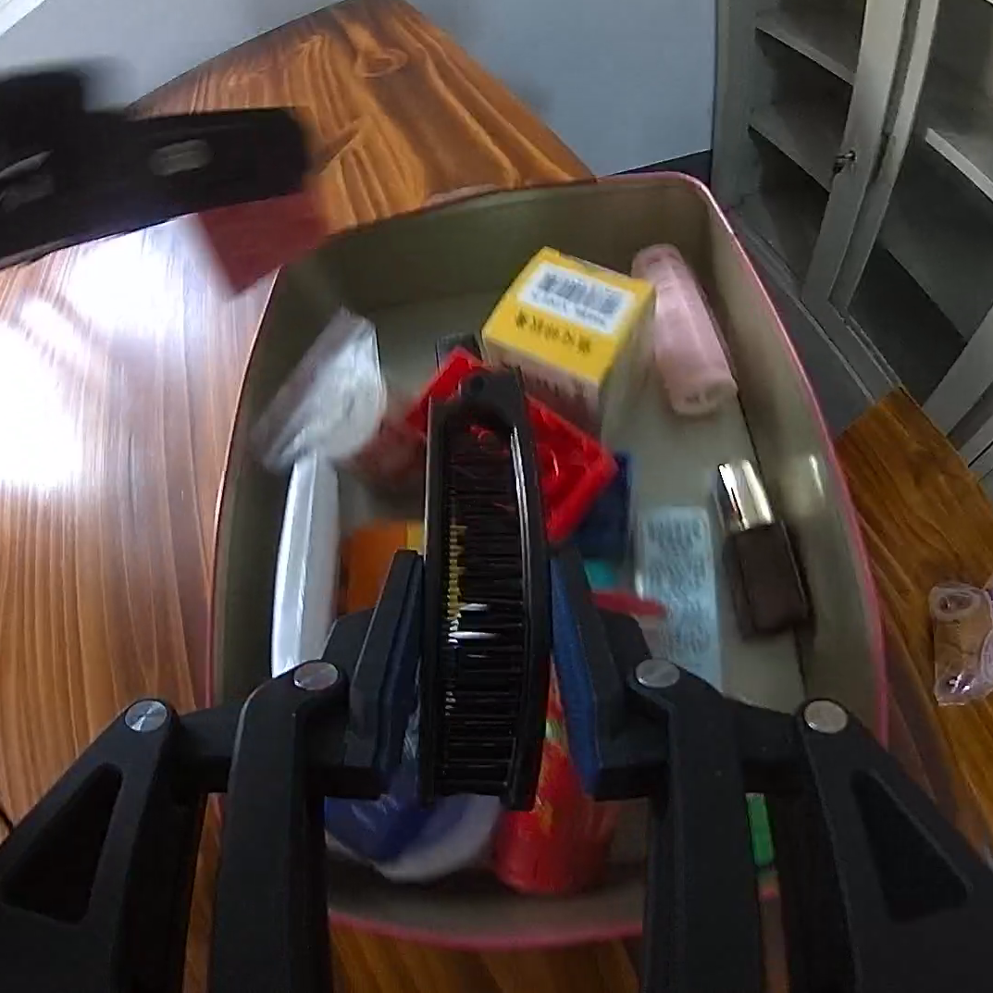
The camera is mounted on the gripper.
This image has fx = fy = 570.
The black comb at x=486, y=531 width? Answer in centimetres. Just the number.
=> 2.3
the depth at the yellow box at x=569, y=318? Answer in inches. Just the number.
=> 7.1
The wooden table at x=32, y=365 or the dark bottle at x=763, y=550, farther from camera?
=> wooden table
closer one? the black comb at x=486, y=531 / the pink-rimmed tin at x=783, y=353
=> black comb
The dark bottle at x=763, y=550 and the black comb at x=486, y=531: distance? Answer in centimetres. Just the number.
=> 10.8
